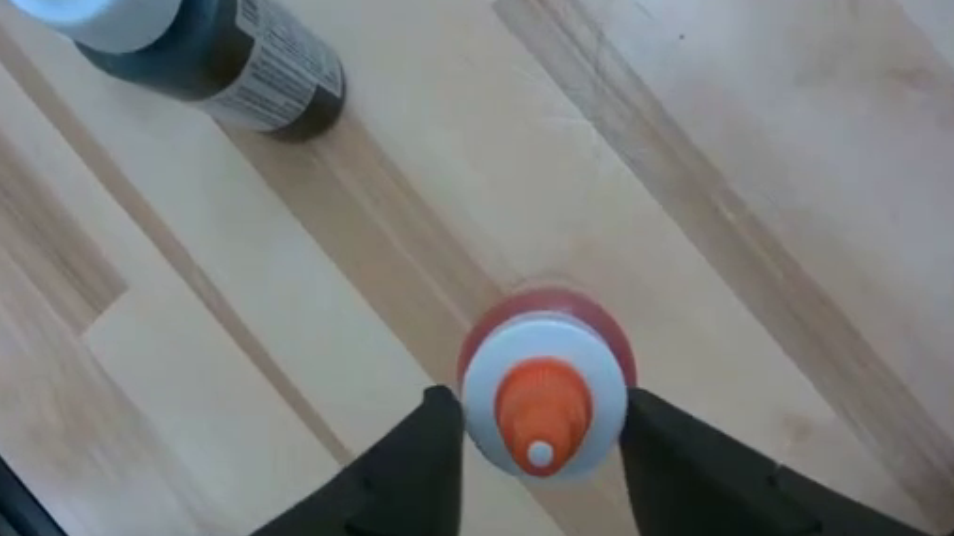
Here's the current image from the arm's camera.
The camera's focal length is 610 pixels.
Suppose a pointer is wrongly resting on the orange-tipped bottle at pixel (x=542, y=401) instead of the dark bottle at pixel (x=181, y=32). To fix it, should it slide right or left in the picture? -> left
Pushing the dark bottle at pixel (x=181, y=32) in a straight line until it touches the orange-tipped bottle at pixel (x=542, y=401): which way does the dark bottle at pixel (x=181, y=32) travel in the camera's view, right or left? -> right
